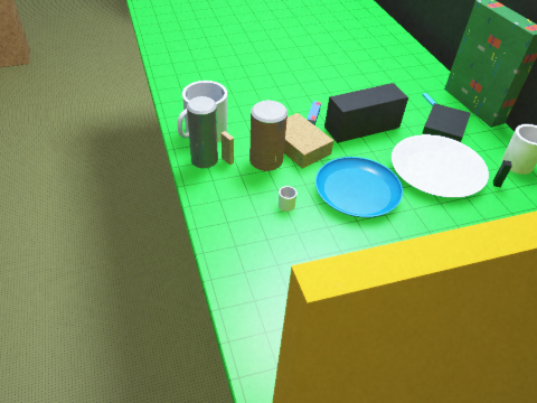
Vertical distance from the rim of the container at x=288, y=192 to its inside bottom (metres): 0.024
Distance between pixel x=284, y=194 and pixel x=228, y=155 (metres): 0.140
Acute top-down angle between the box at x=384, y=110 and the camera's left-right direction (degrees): 23
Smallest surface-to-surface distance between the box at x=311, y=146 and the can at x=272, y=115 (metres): 0.010
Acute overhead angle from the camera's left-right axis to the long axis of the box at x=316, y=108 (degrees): 75
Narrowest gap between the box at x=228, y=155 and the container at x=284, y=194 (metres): 0.132
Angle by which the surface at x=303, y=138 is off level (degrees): 0
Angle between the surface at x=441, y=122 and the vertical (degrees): 90
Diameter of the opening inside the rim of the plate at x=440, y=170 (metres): 0.172
